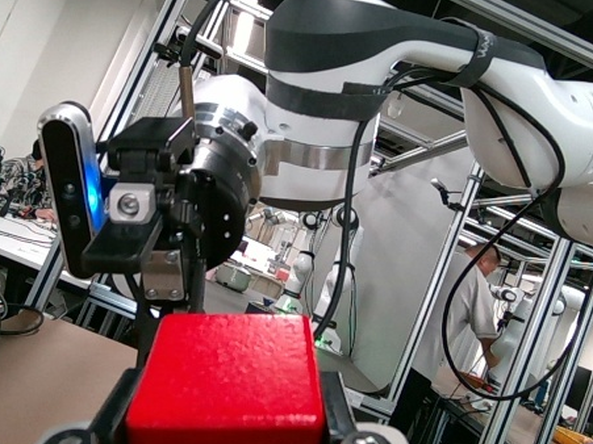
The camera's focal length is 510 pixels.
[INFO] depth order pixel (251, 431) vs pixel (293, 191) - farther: pixel (293, 191)
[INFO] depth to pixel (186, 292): 11.9 inches
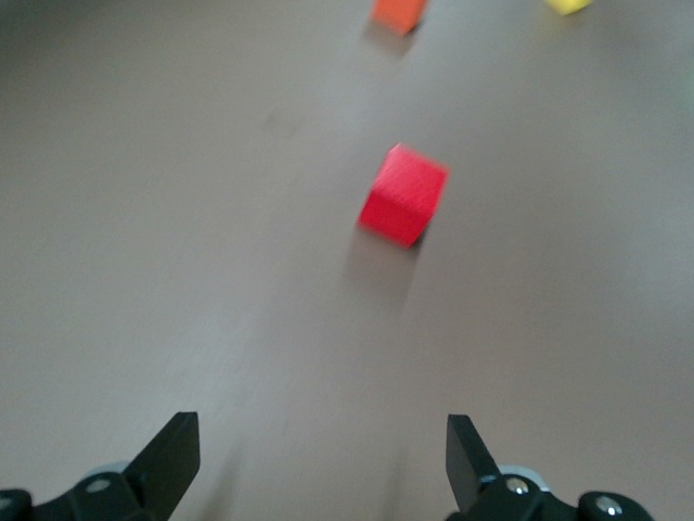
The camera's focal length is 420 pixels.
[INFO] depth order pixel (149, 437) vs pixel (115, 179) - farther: pixel (115, 179)
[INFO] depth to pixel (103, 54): 13.9 inches
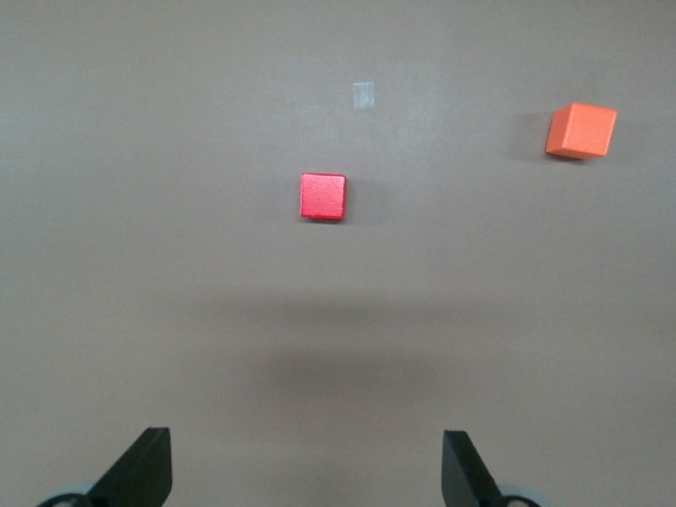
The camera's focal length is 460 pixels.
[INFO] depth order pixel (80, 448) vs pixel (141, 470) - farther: pixel (80, 448)
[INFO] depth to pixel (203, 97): 21.7 inches
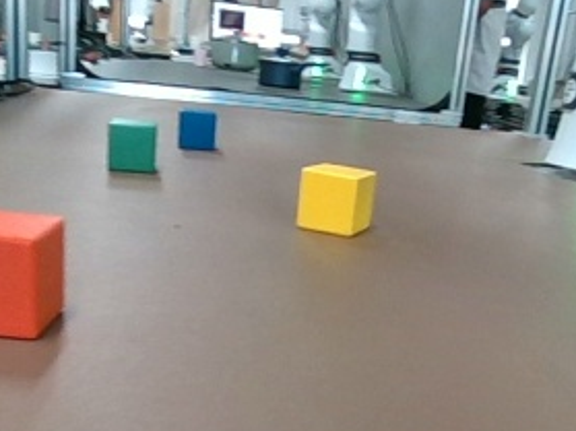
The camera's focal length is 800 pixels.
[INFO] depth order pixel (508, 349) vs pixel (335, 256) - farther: pixel (335, 256)
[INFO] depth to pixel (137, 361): 14.0 inches
